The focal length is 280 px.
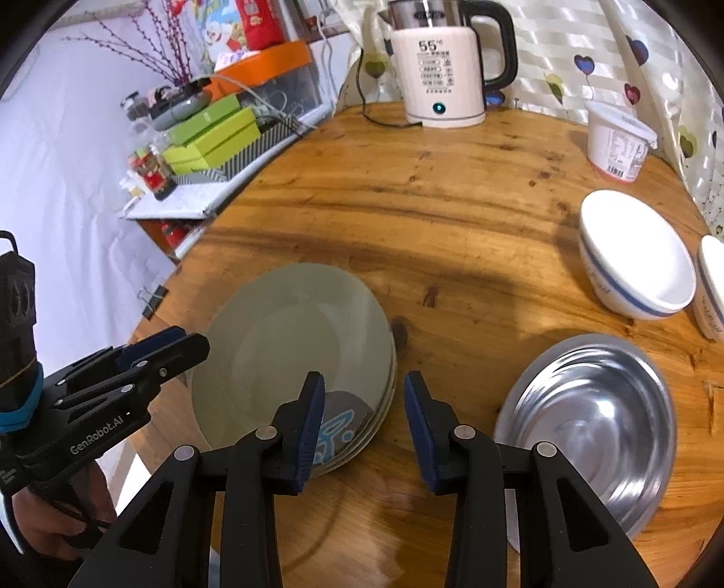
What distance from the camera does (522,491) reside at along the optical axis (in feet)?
0.192

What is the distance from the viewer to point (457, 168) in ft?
0.959

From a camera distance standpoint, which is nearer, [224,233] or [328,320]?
[328,320]

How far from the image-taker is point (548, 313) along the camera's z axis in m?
0.171

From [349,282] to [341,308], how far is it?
0.63 inches

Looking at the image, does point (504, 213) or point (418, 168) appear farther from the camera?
point (418, 168)

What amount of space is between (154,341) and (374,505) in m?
0.182

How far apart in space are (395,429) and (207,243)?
13.29 inches

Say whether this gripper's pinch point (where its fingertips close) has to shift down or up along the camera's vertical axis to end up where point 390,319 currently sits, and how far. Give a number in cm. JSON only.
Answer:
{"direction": "up", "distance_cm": 2.8}

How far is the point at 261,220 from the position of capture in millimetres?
323

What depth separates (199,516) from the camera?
1.87 inches

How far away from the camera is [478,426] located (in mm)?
146

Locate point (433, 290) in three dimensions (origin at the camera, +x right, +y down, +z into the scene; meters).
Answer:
(0.055, -0.013, 0.207)

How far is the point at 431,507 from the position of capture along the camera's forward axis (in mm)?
126

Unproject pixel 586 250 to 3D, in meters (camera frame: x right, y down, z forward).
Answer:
(0.148, -0.037, 0.137)

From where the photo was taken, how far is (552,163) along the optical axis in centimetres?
26.7

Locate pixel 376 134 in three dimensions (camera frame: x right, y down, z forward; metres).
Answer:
(0.024, -0.287, 0.398)

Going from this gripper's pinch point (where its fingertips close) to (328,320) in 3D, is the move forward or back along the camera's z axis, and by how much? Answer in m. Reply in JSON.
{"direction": "forward", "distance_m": 0.027}

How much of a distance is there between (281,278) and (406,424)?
123mm

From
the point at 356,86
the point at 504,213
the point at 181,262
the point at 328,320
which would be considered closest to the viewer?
the point at 328,320

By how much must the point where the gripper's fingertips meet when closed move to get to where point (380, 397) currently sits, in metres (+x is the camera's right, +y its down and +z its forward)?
(0.009, 0.010, 0.007)

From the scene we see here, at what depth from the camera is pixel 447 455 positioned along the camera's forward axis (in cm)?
7.0

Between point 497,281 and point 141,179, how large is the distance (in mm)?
1073

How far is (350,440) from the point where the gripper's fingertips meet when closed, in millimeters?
33

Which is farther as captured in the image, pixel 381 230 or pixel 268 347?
pixel 381 230

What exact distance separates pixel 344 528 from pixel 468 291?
186 mm

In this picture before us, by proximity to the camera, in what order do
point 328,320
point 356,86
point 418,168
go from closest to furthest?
point 328,320 → point 418,168 → point 356,86
